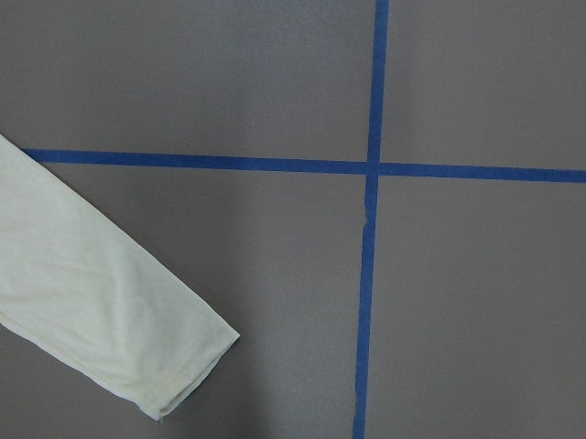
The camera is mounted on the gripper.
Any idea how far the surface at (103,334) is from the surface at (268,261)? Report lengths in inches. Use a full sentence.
The vector from the surface at (103,334) to the surface at (268,261) has a length of 5.6 in.

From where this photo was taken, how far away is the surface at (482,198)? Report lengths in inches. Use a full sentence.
The camera sees the surface at (482,198) at a depth of 13.2 in.

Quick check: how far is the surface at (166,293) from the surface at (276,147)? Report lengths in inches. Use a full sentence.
In the real scene, the surface at (166,293) and the surface at (276,147) are separated by 5.7 in, point to point.

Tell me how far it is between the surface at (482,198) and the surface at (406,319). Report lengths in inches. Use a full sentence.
The estimated distance from the surface at (406,319) to the surface at (482,198) is 4.5 in.

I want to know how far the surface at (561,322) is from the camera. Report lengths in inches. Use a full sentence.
The camera's distance to the surface at (561,322) comes out to 13.5 in.

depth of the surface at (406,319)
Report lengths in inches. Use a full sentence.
The surface at (406,319) is at a depth of 13.5 in.

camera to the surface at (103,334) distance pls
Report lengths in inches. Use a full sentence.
From where the picture was taken, the surface at (103,334) is about 13.2 in away.

